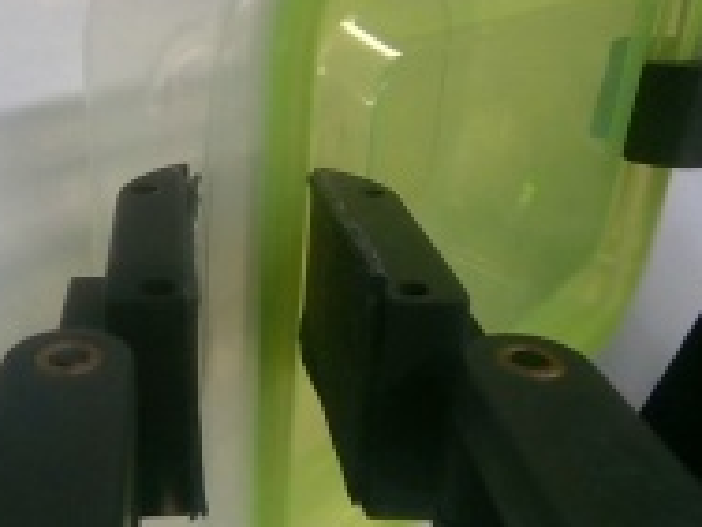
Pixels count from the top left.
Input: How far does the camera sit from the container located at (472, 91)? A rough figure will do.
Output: 0.18 m
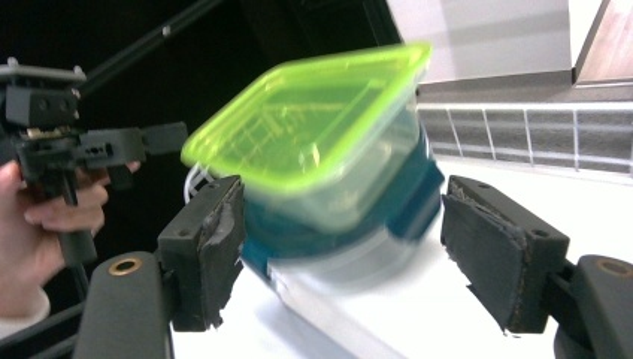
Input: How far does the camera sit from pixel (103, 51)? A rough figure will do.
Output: 0.97 m
